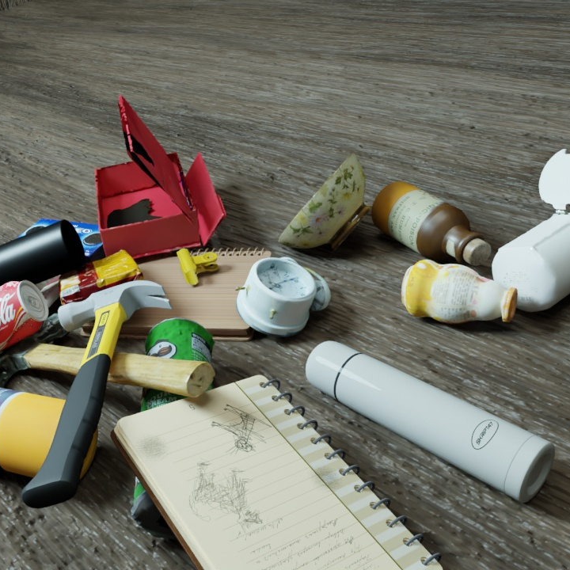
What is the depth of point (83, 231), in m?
1.03
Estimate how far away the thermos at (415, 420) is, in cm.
64.0
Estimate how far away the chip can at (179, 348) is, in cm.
66.9
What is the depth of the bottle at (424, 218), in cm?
86.5
